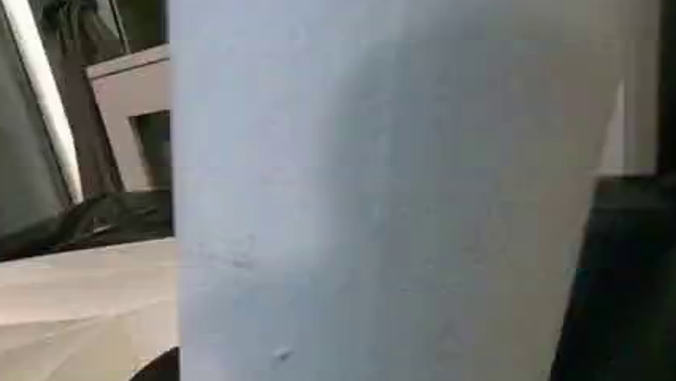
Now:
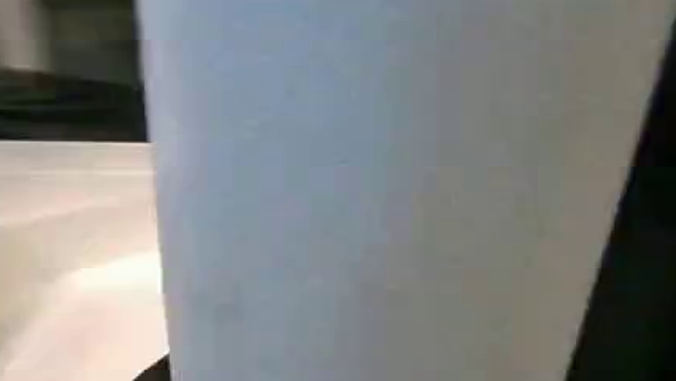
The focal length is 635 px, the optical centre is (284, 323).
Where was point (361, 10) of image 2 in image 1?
out of view
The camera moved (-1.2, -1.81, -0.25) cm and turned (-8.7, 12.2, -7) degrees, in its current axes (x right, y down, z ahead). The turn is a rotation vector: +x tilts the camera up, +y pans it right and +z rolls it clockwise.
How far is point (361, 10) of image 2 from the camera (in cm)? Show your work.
In image 1: out of view, so can't triangulate
Estimated depth ≈ 4.3 cm
